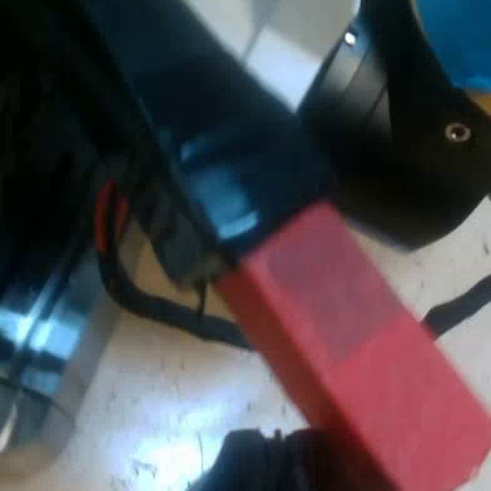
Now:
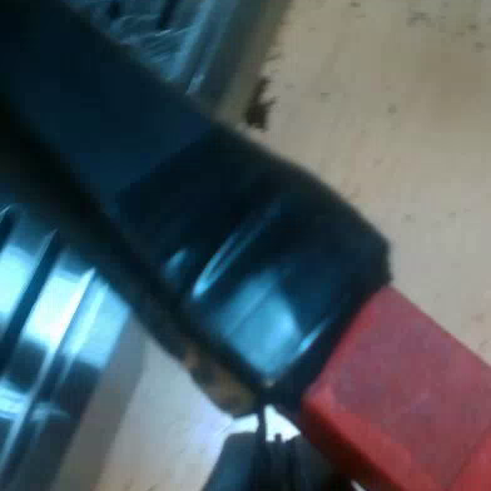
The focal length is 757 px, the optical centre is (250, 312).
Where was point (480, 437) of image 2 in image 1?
moved
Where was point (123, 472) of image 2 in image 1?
[107, 386]
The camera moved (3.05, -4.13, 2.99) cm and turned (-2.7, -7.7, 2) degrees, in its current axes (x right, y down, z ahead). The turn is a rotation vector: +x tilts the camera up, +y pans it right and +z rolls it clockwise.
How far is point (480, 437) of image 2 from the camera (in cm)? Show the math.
Same point in image 1: it moved, so can't triangulate
Estimated depth ≈ 9.2 cm
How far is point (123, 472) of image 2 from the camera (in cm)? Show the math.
Same point in image 1: (107, 386)
Lens distortion: small
Corrected for the turn = (107, 386) rotated by (2.7, 7.7, -2) degrees = (213, 352)
Parallax in y = 352 − 472 = -120 px
Pixels from centre = 352 − 312 = 40 px
Depth = (focal length × move down − pixels from centre × move ahead) / parallax = (757 × (-4.13) − 40 × 2.99) / (-120) = (-3126.41 − 119.6) / (-120) = -3246.01 / (-120) = 27.1 cm
